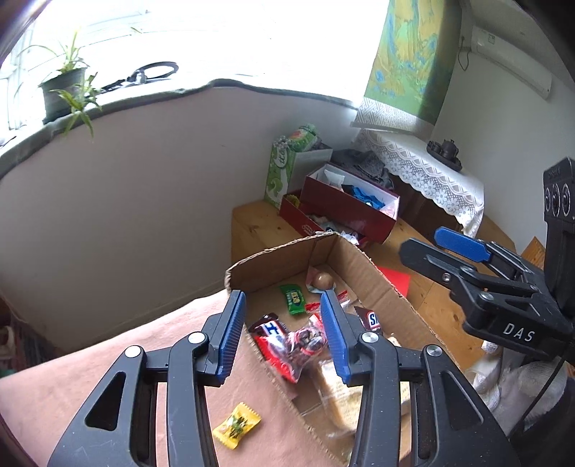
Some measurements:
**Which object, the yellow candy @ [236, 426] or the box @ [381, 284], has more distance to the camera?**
box

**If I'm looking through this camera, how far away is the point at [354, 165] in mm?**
839

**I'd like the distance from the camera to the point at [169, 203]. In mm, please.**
585

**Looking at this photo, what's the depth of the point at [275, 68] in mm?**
1143

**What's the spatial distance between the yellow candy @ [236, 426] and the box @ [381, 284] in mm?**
229

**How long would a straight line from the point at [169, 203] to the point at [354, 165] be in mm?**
700

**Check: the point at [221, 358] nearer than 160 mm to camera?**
yes

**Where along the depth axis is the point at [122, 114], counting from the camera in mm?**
337

